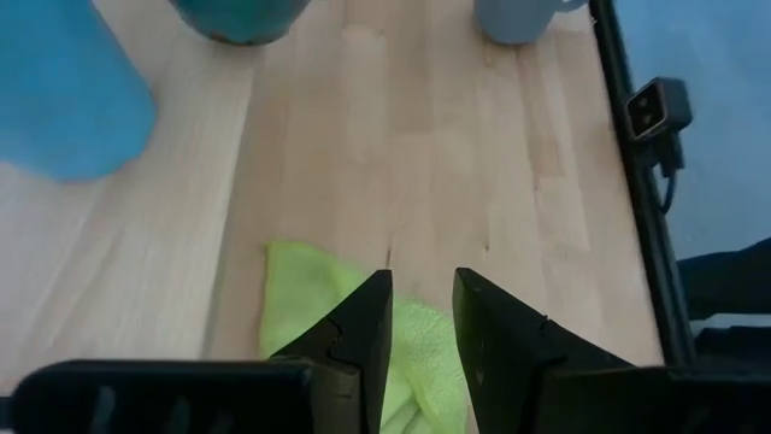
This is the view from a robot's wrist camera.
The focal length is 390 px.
### Compared with the right side of the image, does the left side show less or more of the light blue mug @ (x=76, y=101)?
More

### A card covers exactly one half of the image, left or right. Which half must it be if the light blue mug @ (x=76, y=101) is showing?
Right

